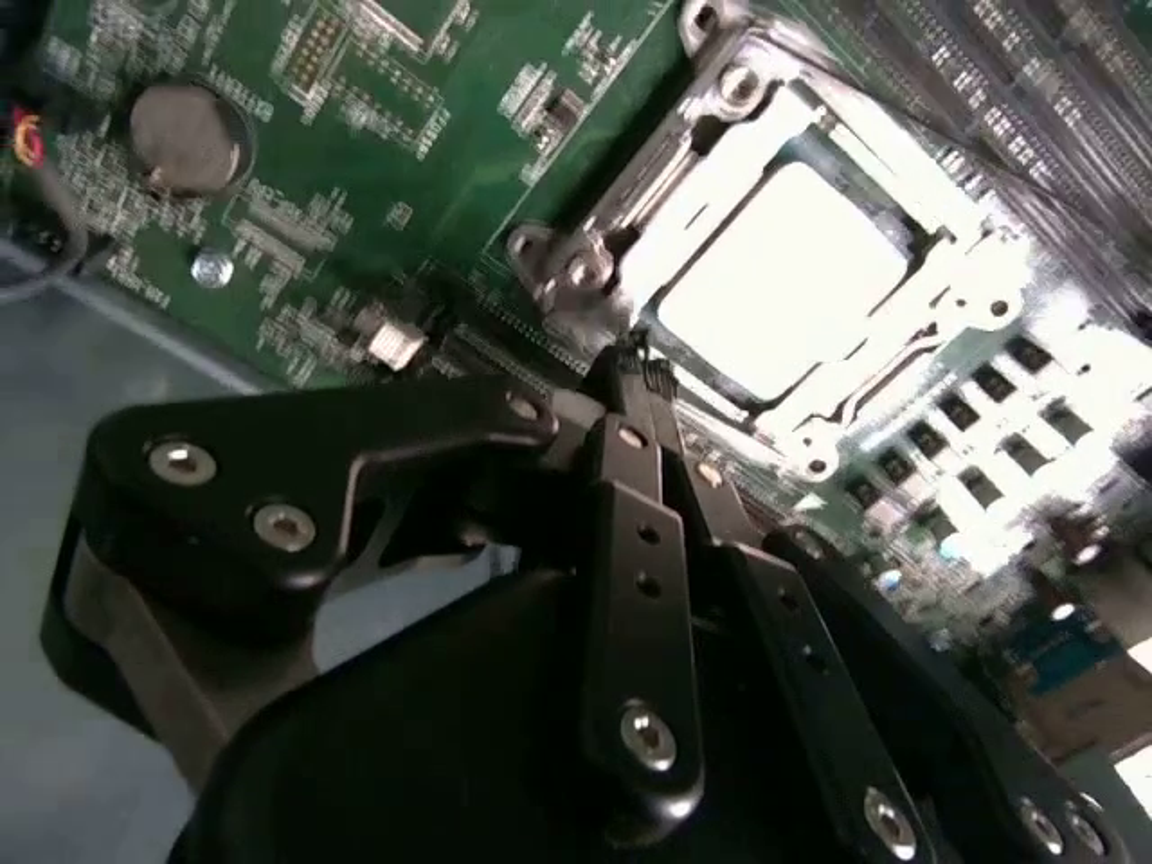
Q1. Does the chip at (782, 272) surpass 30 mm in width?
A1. Yes.

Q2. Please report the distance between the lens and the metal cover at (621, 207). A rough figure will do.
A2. About 145 mm from the camera.

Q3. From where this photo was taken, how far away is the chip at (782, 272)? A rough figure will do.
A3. The camera is 151 mm from the chip at (782, 272).

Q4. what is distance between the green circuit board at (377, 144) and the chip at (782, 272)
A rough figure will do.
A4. Straight line: 88 mm.

